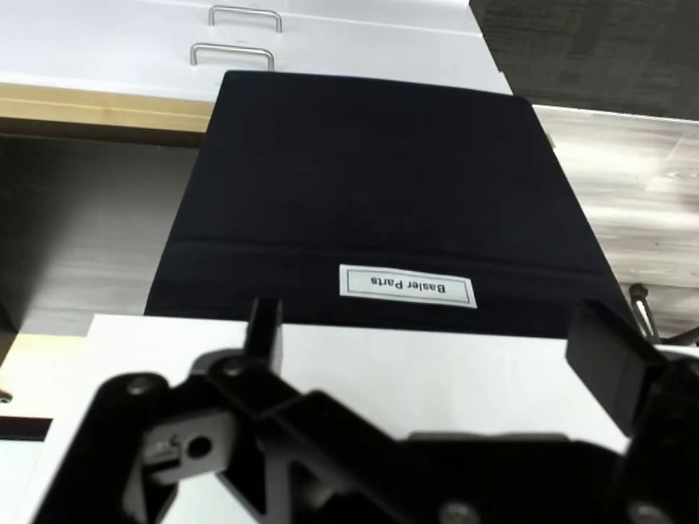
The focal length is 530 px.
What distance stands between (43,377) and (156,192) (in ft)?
1.357

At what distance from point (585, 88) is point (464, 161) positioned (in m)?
1.393

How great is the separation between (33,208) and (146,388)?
70.1cm

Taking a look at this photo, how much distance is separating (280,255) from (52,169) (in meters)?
0.437

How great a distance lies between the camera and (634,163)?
1883 mm

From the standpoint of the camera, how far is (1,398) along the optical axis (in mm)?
819

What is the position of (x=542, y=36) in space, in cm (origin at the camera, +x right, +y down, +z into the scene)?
(54.1, -63.3, 152.5)

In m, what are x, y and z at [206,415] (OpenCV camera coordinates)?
(-0.030, 0.032, 0.109)

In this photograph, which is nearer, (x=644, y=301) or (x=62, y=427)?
(x=62, y=427)

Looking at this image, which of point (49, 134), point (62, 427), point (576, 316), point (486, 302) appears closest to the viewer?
point (576, 316)

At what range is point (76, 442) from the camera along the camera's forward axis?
89 mm

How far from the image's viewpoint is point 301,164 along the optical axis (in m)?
0.440

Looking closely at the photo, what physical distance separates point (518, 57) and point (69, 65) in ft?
4.181

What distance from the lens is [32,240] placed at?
2.397 ft

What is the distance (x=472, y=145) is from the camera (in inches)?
19.54

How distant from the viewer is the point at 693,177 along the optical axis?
1938 mm

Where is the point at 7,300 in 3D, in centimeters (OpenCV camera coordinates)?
(-53.9, 6.0, 82.2)

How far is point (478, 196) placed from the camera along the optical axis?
1.451ft

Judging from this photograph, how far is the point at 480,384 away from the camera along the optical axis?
0.263 metres

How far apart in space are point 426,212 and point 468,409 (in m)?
0.196

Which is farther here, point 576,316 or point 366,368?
point 366,368

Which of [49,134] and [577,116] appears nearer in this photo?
[49,134]

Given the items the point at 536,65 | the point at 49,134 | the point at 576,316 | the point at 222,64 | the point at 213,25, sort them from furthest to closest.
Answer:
the point at 536,65, the point at 213,25, the point at 222,64, the point at 49,134, the point at 576,316
